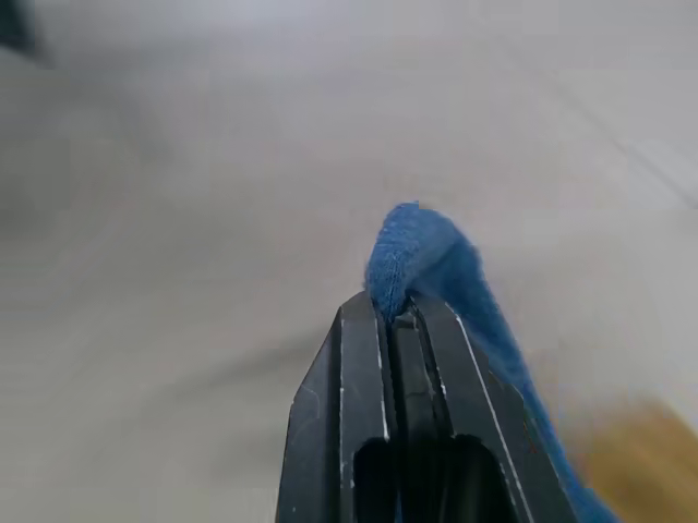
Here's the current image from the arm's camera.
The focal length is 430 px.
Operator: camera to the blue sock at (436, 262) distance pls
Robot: 108 millimetres.
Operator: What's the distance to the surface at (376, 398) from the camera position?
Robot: 62 millimetres.
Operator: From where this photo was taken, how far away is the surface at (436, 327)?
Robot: 73 millimetres.
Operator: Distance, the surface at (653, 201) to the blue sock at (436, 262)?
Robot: 183 millimetres.
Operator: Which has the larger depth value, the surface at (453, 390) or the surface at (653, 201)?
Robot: The surface at (653, 201).
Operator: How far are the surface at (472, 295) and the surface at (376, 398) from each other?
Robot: 81 millimetres.
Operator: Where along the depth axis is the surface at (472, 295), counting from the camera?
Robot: 134 millimetres.
